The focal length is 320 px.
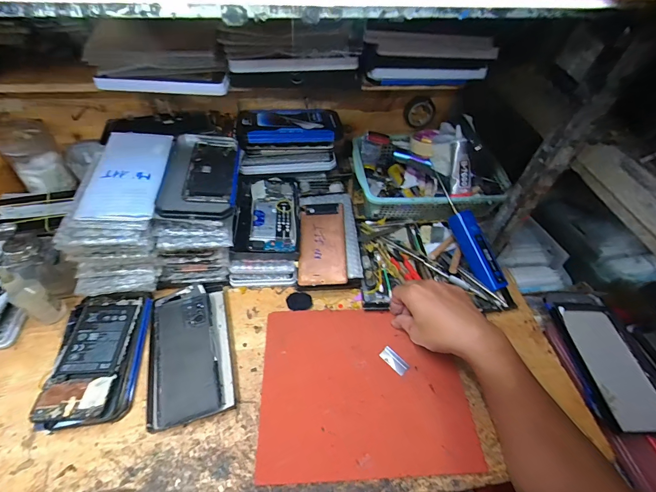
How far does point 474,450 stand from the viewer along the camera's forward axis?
14.48 inches

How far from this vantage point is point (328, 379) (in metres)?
0.413

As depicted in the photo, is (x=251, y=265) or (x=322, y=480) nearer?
(x=322, y=480)

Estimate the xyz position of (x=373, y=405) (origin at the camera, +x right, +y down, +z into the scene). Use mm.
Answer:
(55, 195, 395)

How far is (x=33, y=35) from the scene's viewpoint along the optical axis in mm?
456

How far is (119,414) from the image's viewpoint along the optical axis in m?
0.373

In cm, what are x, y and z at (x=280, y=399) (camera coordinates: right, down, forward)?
(-5.8, 18.8, 39.6)

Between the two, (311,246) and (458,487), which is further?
(311,246)

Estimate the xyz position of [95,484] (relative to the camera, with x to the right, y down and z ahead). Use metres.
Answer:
(-0.243, 0.249, 0.337)

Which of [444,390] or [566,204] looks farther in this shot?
[566,204]

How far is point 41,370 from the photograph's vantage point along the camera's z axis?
403mm

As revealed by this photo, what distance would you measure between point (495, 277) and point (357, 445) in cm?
30.1

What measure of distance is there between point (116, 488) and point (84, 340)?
0.575 feet

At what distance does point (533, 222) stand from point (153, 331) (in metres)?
0.733

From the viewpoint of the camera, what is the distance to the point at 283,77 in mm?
460

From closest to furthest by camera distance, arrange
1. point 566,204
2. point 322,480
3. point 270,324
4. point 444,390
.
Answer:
point 322,480 < point 444,390 < point 270,324 < point 566,204

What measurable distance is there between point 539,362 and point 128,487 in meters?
0.508

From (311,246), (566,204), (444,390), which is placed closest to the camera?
(444,390)

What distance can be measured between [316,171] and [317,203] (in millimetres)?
70

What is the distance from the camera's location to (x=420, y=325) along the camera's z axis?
38.8 cm

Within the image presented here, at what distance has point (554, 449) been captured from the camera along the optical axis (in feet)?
1.003

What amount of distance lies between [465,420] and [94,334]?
47.7cm

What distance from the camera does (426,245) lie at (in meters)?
0.544
